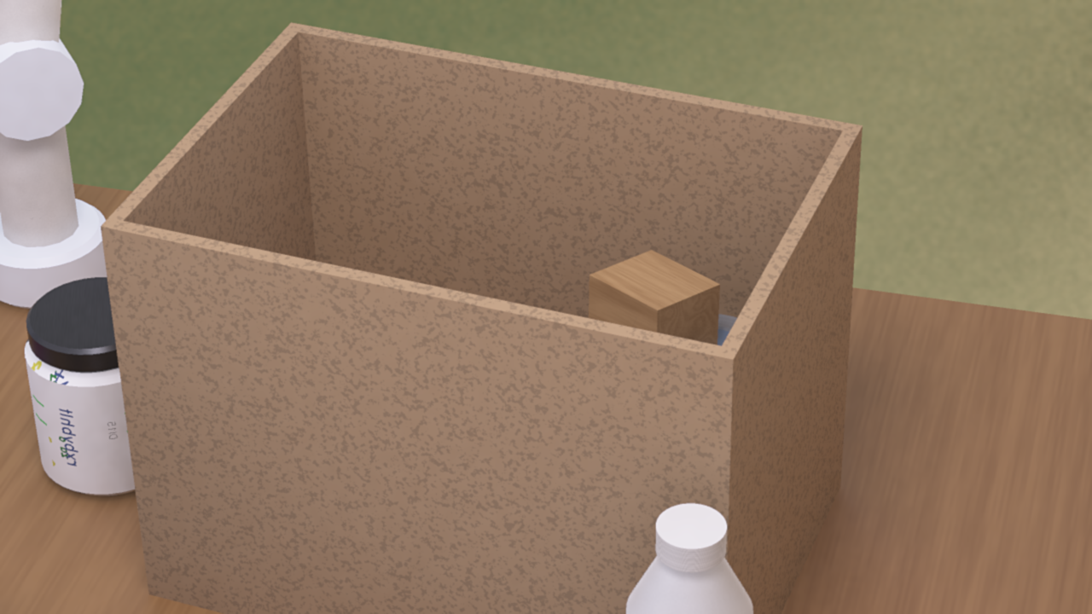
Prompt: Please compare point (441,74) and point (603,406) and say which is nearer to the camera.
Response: point (603,406)

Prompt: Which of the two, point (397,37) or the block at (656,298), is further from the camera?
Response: point (397,37)

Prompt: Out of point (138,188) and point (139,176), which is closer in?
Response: point (138,188)

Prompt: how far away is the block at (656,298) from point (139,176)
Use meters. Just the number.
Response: 1.75

